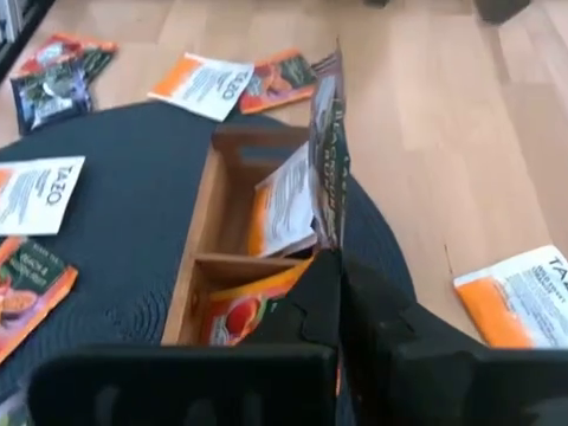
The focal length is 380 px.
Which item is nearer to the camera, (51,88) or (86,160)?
(86,160)

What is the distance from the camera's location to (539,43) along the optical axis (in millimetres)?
365

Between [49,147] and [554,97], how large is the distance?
0.44 metres

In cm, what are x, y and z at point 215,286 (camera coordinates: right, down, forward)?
(-3.9, 4.3, 22.6)

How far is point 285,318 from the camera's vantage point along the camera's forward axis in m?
0.07

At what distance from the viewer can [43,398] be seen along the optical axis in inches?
1.41

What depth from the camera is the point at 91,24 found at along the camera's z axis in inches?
16.62

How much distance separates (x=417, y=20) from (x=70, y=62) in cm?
35.3

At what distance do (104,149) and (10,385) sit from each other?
0.581ft

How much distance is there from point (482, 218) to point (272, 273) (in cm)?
16.3

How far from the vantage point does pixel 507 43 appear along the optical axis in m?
0.37

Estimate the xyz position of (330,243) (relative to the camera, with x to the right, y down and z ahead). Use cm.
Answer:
(1.3, 0.8, 10.8)

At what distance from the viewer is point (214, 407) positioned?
3.6 centimetres

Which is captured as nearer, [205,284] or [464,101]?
[205,284]

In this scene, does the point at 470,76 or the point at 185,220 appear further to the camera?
the point at 470,76

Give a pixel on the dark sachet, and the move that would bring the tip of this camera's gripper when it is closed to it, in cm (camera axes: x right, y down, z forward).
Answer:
[335, 231], offset (-0.1, -1.3, -0.1)

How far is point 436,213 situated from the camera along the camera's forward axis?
0.899 ft

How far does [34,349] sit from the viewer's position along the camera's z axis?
0.24 metres
